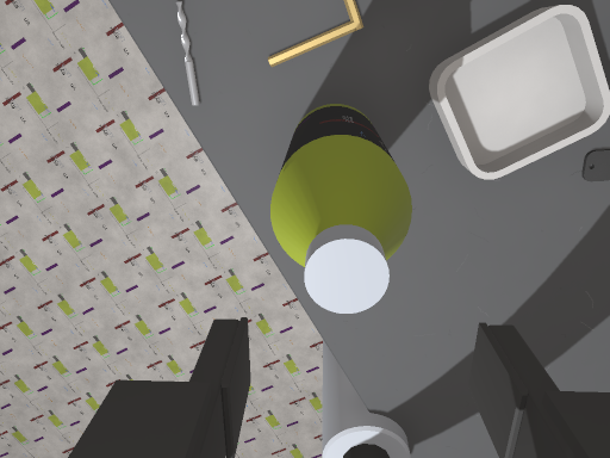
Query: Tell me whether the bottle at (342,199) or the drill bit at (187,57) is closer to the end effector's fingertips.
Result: The bottle
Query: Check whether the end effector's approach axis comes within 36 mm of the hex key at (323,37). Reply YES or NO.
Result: NO
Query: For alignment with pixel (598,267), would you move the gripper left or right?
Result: Right
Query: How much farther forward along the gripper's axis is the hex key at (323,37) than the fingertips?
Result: 261 mm
